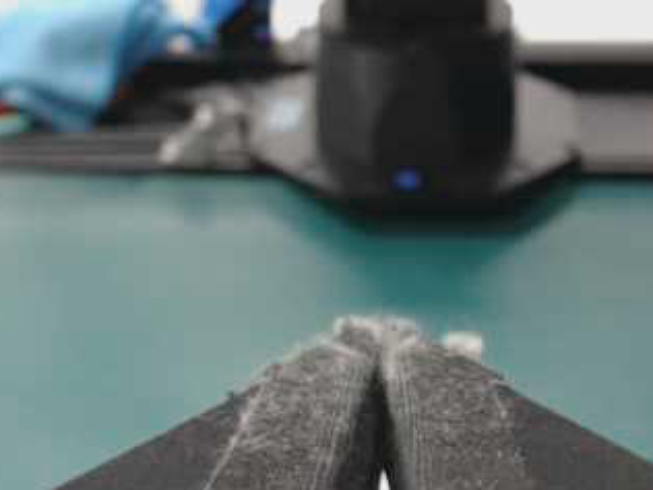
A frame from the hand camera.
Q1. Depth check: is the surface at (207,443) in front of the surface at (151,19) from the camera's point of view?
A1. Yes

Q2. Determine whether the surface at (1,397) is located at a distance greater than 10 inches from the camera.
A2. Yes

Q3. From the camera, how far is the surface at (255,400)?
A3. 4.8 inches

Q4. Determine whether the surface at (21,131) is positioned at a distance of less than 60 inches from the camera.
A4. Yes

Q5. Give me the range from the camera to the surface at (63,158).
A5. 32.6 inches

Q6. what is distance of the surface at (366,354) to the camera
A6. 5.6 inches

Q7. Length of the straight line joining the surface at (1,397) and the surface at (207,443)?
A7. 21.2 inches

